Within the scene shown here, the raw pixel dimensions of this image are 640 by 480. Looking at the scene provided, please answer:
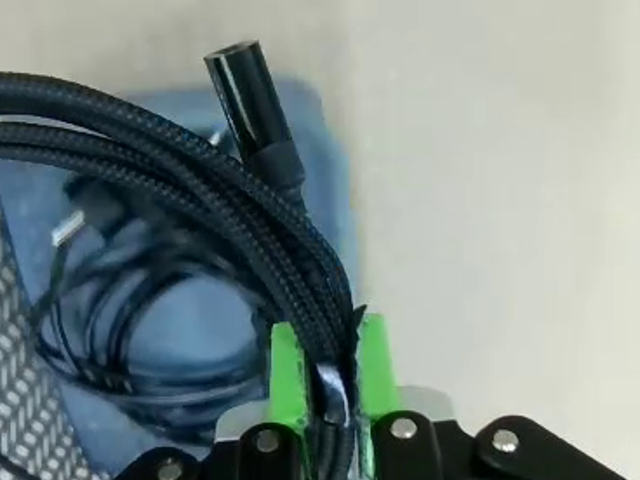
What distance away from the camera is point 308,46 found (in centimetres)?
31.9

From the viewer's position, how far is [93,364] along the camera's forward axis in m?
0.390

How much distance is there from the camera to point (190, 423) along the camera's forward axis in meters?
0.412

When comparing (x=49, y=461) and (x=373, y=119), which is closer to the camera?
(x=373, y=119)

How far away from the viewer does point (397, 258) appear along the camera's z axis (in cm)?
37.0

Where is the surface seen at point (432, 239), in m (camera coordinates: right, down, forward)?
(0.066, 0.000, 0.365)

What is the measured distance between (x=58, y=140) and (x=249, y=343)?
28.1cm

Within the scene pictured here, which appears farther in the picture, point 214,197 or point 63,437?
point 63,437

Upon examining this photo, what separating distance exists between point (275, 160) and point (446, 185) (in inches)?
8.71

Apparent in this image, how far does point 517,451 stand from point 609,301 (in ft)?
1.046

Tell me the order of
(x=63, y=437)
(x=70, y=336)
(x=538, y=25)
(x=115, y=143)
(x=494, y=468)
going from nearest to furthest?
(x=494, y=468)
(x=115, y=143)
(x=538, y=25)
(x=70, y=336)
(x=63, y=437)

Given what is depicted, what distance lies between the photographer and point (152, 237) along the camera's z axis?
13.84 inches

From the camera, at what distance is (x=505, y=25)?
0.312 meters

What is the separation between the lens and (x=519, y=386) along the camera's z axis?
16.13 inches

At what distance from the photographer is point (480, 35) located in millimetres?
315

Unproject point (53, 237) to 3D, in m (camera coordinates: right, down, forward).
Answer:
(-0.161, -0.001, 0.358)

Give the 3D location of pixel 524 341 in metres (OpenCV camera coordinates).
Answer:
(0.134, 0.066, 0.394)

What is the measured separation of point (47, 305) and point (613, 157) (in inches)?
13.96

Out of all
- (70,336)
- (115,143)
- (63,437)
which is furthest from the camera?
(63,437)

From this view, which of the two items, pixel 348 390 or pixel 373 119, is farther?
pixel 373 119

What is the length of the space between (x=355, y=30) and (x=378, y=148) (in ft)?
0.215

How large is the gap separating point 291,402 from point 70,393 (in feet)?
1.140

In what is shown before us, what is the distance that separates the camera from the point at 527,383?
0.409 m
